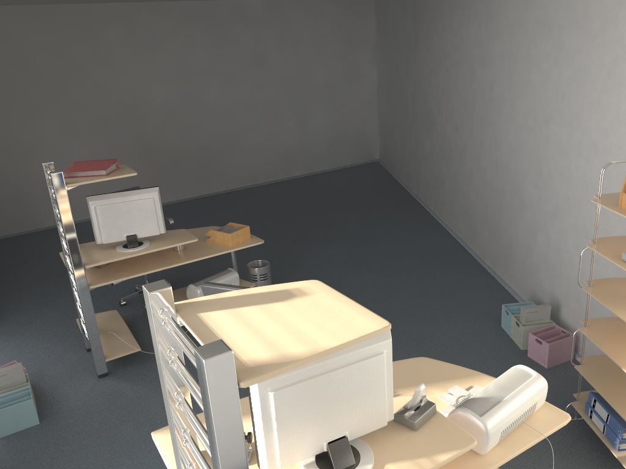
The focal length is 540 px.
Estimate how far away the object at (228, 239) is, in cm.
456.2
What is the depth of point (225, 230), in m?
4.54
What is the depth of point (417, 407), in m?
1.95
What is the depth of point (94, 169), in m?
3.85
